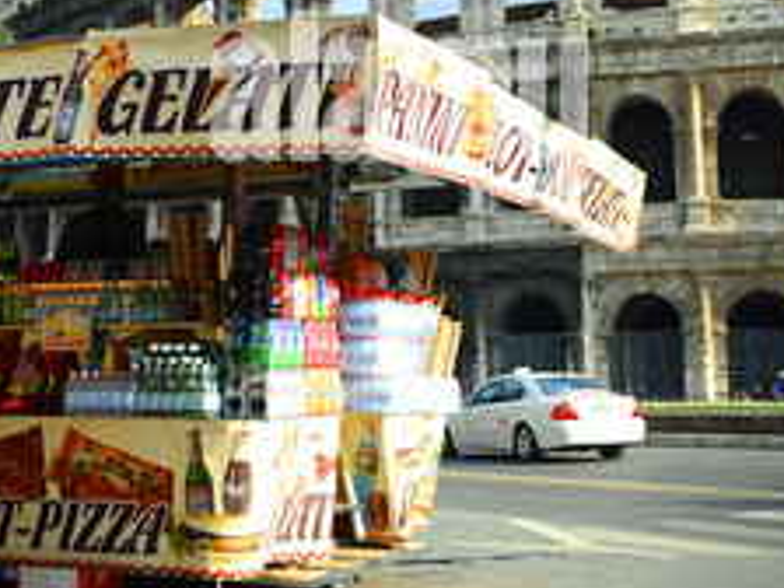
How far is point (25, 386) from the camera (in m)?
7.781
